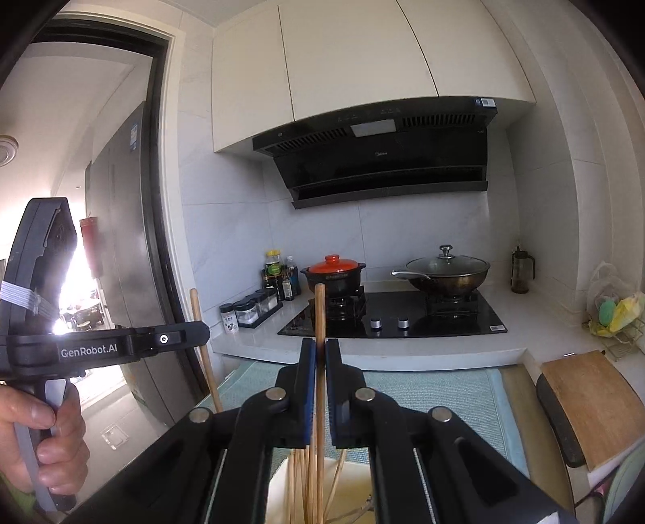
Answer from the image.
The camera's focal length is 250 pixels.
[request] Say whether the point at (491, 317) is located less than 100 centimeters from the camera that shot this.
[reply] Yes
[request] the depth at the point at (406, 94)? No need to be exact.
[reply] The z-distance from the camera to the point at (406, 94) is 58 centimeters.
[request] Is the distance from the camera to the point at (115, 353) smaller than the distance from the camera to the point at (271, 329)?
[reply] Yes
